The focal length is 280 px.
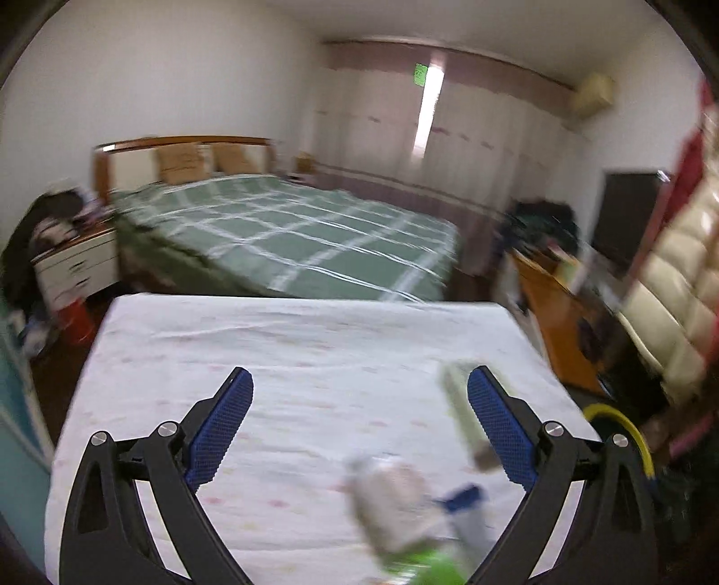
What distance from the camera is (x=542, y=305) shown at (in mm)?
1103

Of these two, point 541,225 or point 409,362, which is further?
point 541,225

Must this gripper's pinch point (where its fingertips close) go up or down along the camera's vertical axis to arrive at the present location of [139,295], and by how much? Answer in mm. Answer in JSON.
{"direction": "up", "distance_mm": 36}

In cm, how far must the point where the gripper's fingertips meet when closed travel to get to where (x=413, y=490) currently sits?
10.7

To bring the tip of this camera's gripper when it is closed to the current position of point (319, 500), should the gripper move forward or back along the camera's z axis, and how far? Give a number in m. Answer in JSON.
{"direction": "forward", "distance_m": 0.042}

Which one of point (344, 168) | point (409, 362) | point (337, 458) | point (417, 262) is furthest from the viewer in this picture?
point (344, 168)

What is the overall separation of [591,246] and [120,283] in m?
3.336

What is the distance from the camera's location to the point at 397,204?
302.7 centimetres

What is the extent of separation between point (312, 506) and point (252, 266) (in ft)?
2.851

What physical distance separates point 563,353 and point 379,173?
2795mm

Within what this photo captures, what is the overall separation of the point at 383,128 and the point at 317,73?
1288 mm

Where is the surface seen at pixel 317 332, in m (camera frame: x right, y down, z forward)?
(-0.049, 0.045, 0.346)

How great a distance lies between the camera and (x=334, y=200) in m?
2.057

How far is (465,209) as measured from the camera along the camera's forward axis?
2758 millimetres

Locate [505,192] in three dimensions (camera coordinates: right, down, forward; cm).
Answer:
(160.5, -112.6, 252.6)

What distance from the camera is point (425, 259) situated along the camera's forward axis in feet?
3.881

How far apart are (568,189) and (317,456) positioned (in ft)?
10.382

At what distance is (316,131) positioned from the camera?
3.040m

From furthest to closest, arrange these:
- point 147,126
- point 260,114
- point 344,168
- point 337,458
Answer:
point 344,168
point 260,114
point 147,126
point 337,458

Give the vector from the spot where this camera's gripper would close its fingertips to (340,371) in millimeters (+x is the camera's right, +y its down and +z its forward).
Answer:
(-18, 50, 177)

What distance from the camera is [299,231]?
131.6cm

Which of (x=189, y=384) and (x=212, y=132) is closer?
(x=189, y=384)

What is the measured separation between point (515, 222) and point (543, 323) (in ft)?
4.907

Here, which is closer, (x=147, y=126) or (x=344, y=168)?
(x=147, y=126)

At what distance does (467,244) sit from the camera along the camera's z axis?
2865 mm

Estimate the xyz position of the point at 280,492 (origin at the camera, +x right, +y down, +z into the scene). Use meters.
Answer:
(-0.060, 0.153, 0.171)

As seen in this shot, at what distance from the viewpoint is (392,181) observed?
9.727ft
